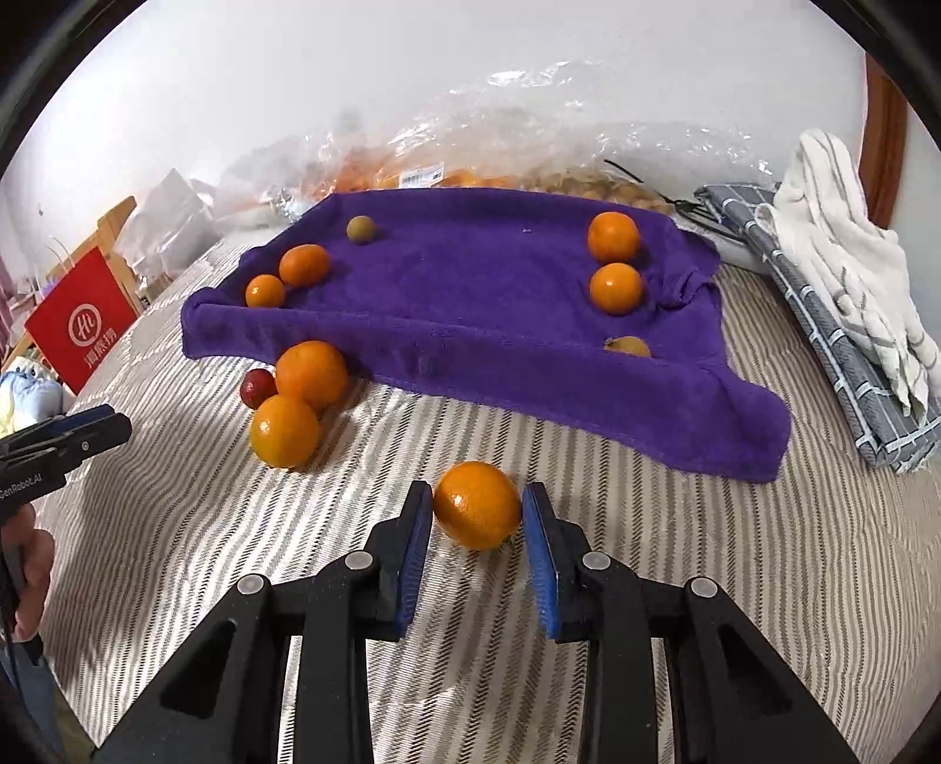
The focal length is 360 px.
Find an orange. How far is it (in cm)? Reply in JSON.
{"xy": [477, 504], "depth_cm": 11.4}
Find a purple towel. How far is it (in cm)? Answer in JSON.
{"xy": [471, 306], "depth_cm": 22.1}
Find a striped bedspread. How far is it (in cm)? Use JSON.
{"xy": [736, 588], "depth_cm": 10.6}
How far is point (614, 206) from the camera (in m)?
0.261
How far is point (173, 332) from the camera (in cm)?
25.1
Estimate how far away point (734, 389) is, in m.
0.129
